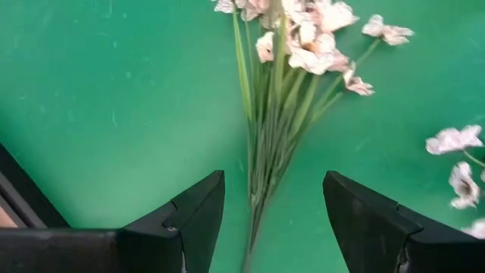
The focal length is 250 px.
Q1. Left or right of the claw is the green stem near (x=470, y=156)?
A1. Right, no doubt.

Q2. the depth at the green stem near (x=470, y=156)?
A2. Looks like 198 mm.

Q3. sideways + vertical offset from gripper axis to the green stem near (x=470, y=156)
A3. Move 174 mm right and 26 mm down.

